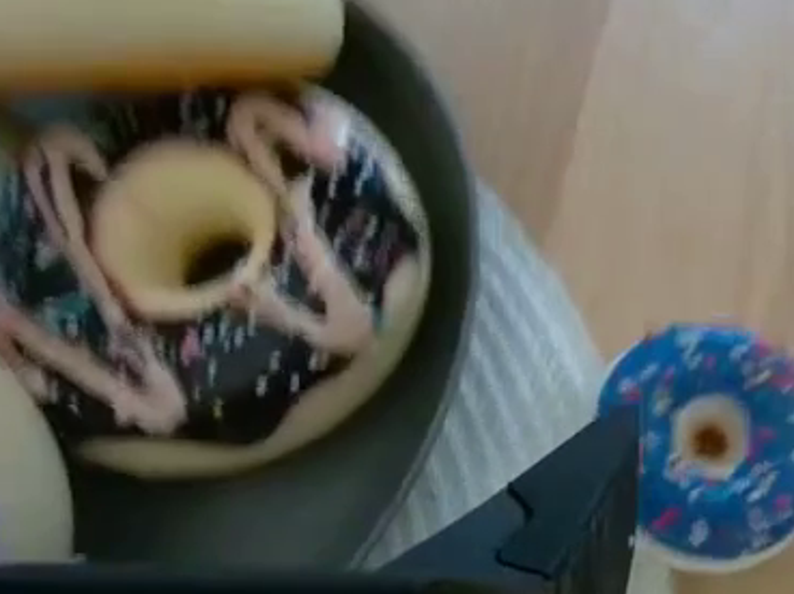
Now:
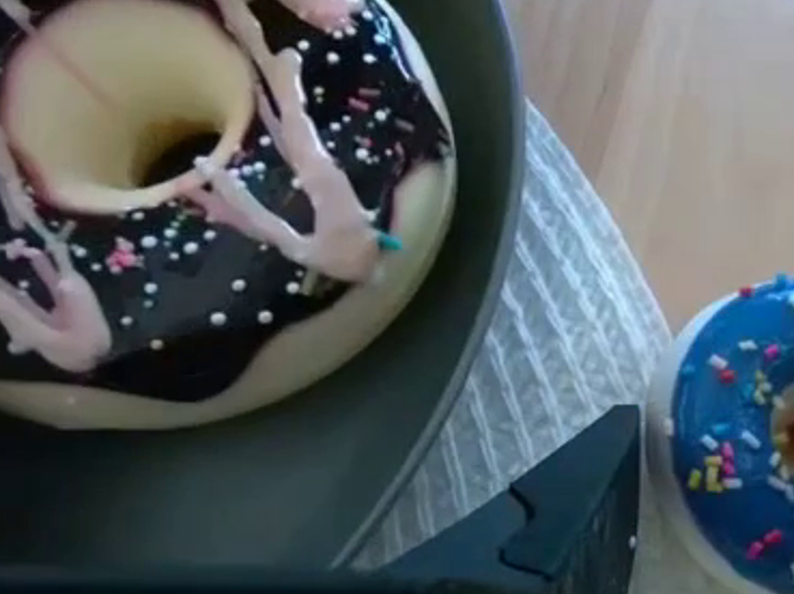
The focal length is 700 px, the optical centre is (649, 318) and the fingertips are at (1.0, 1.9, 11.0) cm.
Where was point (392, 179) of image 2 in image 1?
[381, 277]
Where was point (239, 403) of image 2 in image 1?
[275, 450]
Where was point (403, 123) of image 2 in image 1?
[388, 234]
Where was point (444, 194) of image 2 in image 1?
[421, 282]
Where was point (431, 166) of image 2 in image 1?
[410, 264]
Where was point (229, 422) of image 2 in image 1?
[267, 466]
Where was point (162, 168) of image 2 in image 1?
[204, 268]
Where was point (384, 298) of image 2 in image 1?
[378, 365]
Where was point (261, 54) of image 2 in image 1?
[279, 187]
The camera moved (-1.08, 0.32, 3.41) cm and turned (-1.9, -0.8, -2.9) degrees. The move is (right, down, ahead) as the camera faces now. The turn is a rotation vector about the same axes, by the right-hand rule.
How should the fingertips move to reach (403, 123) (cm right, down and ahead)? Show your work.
In image 1: (388, 234)
Lens distortion: small
Corrected for the turn = (388, 234) rotated by (1.9, 0.8, 2.9) degrees = (403, 198)
Shift in y = 198 − 123 = 75 px
Pixels from centre = 198 − 318 = -120 px
Depth = (focal length × move down − pixels from centre × move ahead) / shift = (700 × 0.32 − (-120) × 3.41) / 75 = (224 − (-409.2)) / 75 = 633.2 / 75 = 8.4 cm
Right of the camera = (x − centre x) × depth / focal length = (403 − 649) × 8.4 / 700 = -3.0 cm
Down from the camera = (y − centre y) × depth / focal length = (123 − 318) × 8.4 / 700 = -2.3 cm
From the fingertips = (right, down, depth) − fingertips = (-3.0, -2.3, 8.4) − (1.0, 1.9, 11.0) = (-4.0, -4.2, -2.6) cm
If I closed now, would that point be between the fingertips? no
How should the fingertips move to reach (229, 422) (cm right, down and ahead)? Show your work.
In image 1: (267, 466)
Lens distortion: small
Corrected for the turn = (267, 466) rotated by (1.9, 0.8, 2.9) degrees = (276, 422)
Shift in x = 276 − 229 = 47 px
Pixels from centre = 276 − 649 = -373 px
Depth = (focal length × move right − pixels from centre × move ahead) / shift = (700 × (-1.08) − (-373) × 3.41) / 47 = (-756 − (-1271.93)) / 47 = 515.93 / 47 = 11.0 cm
Right of the camera = (x − centre x) × depth / focal length = (229 − 649) × 11.0 / 700 = -6.6 cm
Down from the camera = (y − centre y) × depth / focal length = (422 − 318) × 11.0 / 700 = 1.6 cm
From the fingertips = (right, down, depth) − fingertips = (-6.6, 1.6, 11.0) − (1.0, 1.9, 11.0) = (-7.6, -0.3, 0.0) cm
If I closed now, would that point be between the fingertips? no
